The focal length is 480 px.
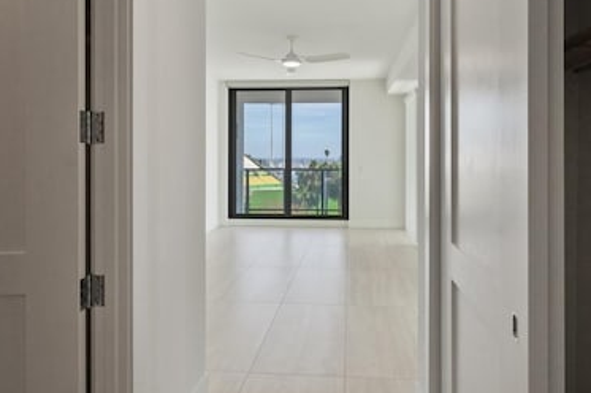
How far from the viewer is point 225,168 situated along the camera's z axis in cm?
973

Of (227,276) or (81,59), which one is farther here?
(227,276)

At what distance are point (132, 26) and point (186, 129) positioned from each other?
0.71 metres

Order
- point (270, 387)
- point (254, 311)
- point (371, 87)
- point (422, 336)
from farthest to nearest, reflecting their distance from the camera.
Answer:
point (371, 87), point (254, 311), point (270, 387), point (422, 336)

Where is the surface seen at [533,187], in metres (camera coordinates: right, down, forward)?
(0.53, -0.02, 1.04)

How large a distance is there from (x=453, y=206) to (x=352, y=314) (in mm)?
2408

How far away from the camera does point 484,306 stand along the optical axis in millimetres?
1439

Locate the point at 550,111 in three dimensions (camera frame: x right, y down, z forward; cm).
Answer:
(57, -19, 103)

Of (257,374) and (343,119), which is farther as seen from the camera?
(343,119)

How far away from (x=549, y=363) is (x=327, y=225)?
27.6 ft

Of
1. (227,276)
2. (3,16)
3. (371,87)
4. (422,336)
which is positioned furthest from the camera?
(371,87)

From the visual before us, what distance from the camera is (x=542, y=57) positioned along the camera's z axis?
1.02m

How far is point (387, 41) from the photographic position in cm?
600

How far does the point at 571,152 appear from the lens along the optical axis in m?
2.13

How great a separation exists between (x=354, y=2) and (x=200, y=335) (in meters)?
3.30

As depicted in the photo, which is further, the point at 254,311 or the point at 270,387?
the point at 254,311

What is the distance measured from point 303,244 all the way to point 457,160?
5.70 meters

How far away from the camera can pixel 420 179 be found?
8.06 feet

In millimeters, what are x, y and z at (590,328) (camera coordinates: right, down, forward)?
(1315, 585, 2118)

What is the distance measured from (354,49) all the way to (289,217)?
4235mm

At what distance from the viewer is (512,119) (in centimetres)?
112

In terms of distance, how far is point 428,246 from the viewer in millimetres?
2157

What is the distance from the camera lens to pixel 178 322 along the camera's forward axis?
225 cm
